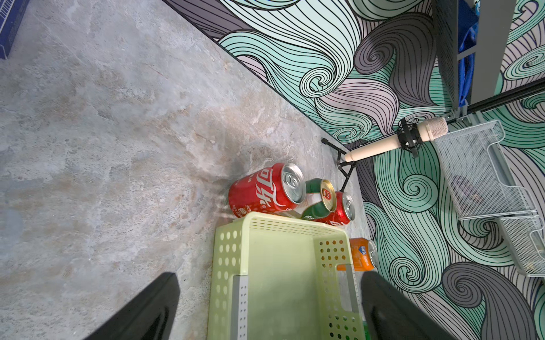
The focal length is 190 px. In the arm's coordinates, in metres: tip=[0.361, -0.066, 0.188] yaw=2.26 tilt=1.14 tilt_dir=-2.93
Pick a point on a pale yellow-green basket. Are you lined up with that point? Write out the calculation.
Pale yellow-green basket: at (275, 292)
Where the gripper would land if it went straight down: (152, 278)
Gap right in the picture ≈ 0.199 m
Gap up in the picture ≈ -0.021 m
Picture right, in the arm's axes = (cos(yaw), sin(yaw)) = (cos(2.26), sin(2.26)) = (-0.636, 0.772)
Picture up, in the arm's axes = (-sin(yaw), cos(yaw)) = (-0.772, -0.636)
Move = gap right × picture right + gap up × picture up = 0.199 × (-0.636, 0.772) + (-0.021) × (-0.772, -0.636) = (-0.110, 0.167) m
New position = tip + move = (0.361, -0.066) + (-0.110, 0.167) = (0.251, 0.101) m
Distance to move = √((-0.110)² + 0.167²) = 0.200 m
Lined up (within 0.02 m)? 0.200 ≥ 0.02, so no
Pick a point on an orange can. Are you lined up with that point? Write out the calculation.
Orange can: at (362, 246)
Where the gripper would land if it went straight down: (152, 278)
Gap right in the picture ≈ 0.365 m
Gap up in the picture ≈ 0.056 m
Picture right, in the arm's axes = (cos(yaw), sin(yaw)) = (cos(2.26), sin(2.26)) = (-0.636, 0.772)
Picture up, in the arm's axes = (-sin(yaw), cos(yaw)) = (-0.772, -0.636)
Move = gap right × picture right + gap up × picture up = 0.365 × (-0.636, 0.772) + 0.056 × (-0.772, -0.636) = (-0.275, 0.246) m
New position = tip + move = (0.361, -0.066) + (-0.275, 0.246) = (0.086, 0.180) m
Distance to move = √((-0.275)² + 0.246²) = 0.369 m
Lined up (within 0.02 m)? 0.369 ≥ 0.02, so no
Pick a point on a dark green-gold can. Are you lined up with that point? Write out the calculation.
Dark green-gold can: at (318, 204)
Where the gripper would land if it went straight down: (152, 278)
Gap right in the picture ≈ 0.192 m
Gap up in the picture ≈ 0.100 m
Picture right, in the arm's axes = (cos(yaw), sin(yaw)) = (cos(2.26), sin(2.26)) = (-0.636, 0.772)
Picture up, in the arm's axes = (-sin(yaw), cos(yaw)) = (-0.772, -0.636)
Move = gap right × picture right + gap up × picture up = 0.192 × (-0.636, 0.772) + 0.100 × (-0.772, -0.636) = (-0.199, 0.085) m
New position = tip + move = (0.361, -0.066) + (-0.199, 0.085) = (0.162, 0.019) m
Distance to move = √((-0.199)² + 0.085²) = 0.216 m
Lined up (within 0.02 m)? 0.216 ≥ 0.02, so no
